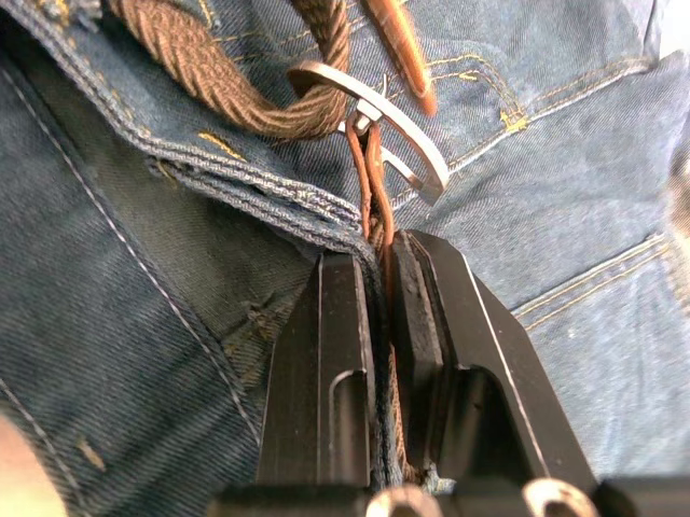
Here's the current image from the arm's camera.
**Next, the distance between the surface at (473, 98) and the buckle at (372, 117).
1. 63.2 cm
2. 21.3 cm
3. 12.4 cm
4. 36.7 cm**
3. 12.4 cm

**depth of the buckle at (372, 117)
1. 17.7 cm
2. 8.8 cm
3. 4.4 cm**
2. 8.8 cm

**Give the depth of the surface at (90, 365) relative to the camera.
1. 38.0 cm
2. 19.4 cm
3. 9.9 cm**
3. 9.9 cm

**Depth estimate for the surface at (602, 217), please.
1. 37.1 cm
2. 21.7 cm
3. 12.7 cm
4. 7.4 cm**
2. 21.7 cm

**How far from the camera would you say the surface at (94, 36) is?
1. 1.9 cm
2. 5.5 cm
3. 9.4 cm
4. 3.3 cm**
3. 9.4 cm

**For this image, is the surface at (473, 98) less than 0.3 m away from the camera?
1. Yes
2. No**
1. Yes

